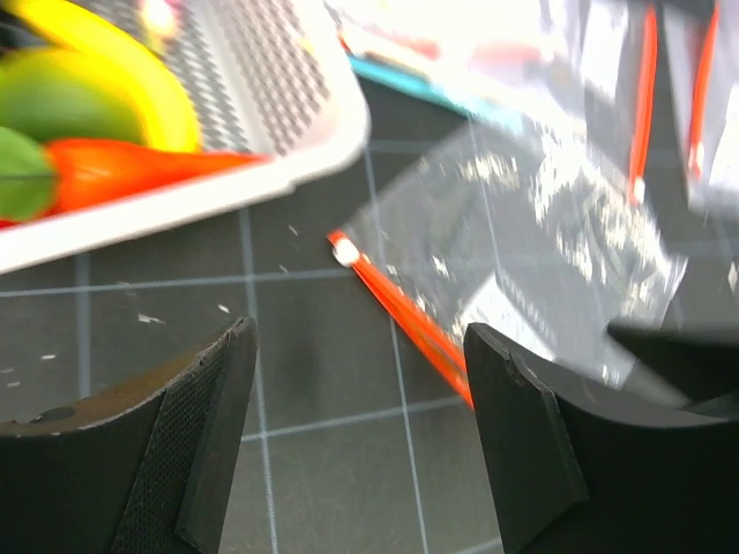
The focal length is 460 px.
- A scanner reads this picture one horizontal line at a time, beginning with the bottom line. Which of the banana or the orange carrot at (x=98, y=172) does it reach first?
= the orange carrot
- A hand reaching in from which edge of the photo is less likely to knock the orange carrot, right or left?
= right
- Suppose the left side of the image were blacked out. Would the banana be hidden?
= yes
